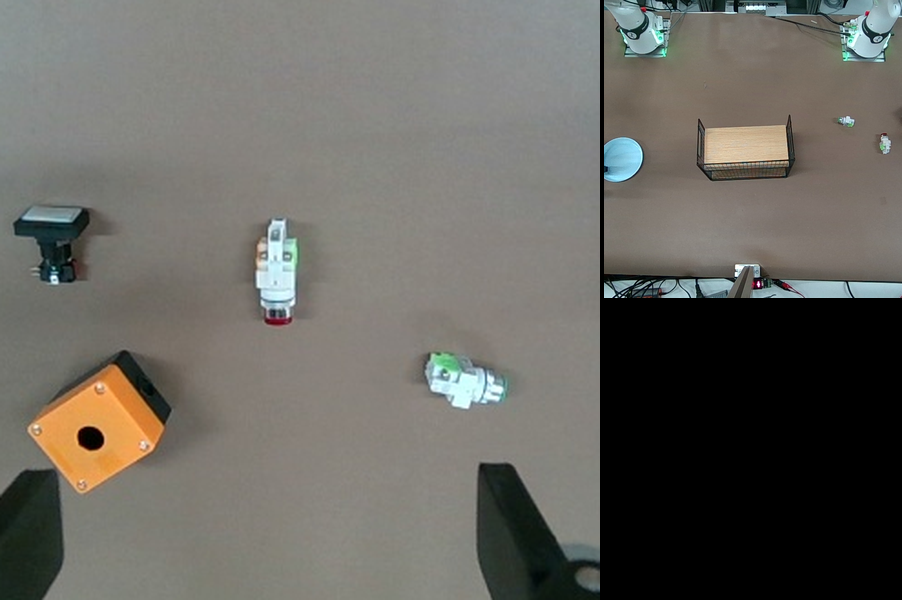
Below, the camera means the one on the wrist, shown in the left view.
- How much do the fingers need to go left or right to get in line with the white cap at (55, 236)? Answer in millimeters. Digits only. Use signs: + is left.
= 195
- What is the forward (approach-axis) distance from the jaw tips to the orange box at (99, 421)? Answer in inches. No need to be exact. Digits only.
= 15
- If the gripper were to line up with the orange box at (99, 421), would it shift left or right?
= left
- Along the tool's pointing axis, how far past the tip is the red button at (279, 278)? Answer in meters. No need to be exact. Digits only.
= 0.39
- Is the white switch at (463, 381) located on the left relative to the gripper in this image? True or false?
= false
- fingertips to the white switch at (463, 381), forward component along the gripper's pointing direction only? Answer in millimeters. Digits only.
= 393
